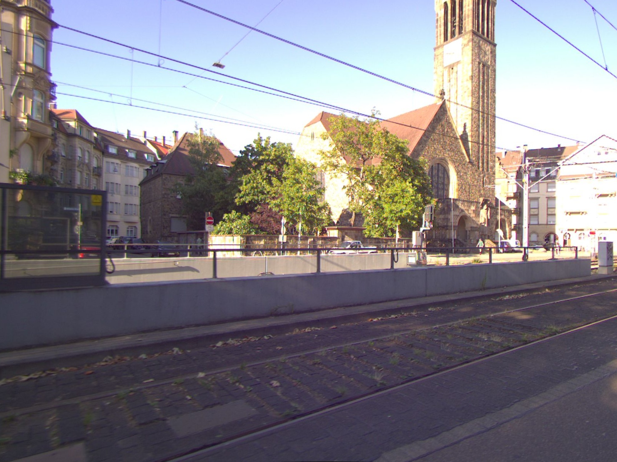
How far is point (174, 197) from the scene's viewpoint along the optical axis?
49142mm

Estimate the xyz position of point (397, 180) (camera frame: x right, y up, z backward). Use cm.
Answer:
(768, 420, -3236)

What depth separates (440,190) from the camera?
54123 mm

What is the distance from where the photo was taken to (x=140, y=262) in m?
12.7

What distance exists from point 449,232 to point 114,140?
63.1 meters

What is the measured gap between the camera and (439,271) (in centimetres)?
902

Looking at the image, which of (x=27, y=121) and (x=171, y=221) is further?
(x=171, y=221)

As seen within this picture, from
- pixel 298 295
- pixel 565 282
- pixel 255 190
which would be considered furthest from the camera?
pixel 255 190

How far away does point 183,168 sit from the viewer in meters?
47.3

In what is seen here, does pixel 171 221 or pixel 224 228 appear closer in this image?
pixel 224 228

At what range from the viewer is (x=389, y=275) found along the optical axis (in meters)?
8.07

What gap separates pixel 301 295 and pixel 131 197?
7664 centimetres

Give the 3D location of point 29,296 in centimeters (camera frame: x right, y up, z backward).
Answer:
(-327, -75, -466)

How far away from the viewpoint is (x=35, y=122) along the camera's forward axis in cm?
2703

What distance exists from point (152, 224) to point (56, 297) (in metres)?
49.9

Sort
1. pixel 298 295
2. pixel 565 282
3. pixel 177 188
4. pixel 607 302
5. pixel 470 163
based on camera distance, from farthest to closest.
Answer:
pixel 470 163 → pixel 177 188 → pixel 565 282 → pixel 607 302 → pixel 298 295

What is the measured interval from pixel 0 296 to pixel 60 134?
216 ft

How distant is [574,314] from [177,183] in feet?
144

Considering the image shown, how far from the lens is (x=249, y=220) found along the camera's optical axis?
3472 cm

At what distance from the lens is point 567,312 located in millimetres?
6879

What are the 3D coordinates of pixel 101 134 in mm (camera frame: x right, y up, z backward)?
(-38662, 17349, -73556)

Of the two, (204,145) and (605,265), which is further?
(204,145)

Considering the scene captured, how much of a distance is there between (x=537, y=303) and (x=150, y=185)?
172 ft
